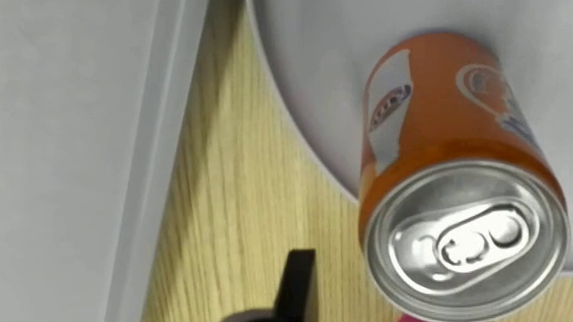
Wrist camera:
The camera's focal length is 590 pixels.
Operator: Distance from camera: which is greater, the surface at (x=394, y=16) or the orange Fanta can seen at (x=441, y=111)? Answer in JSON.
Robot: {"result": "surface at (x=394, y=16)"}
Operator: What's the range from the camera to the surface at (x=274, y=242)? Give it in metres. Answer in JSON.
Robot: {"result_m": 0.287}
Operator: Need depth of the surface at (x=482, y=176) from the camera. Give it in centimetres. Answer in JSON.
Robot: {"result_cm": 15.0}
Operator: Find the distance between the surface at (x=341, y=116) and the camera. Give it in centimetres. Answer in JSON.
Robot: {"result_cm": 24.2}
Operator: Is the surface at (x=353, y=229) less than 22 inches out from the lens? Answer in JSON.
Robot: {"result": true}
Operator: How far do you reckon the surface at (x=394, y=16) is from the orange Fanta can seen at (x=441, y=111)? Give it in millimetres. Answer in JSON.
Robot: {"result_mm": 72}
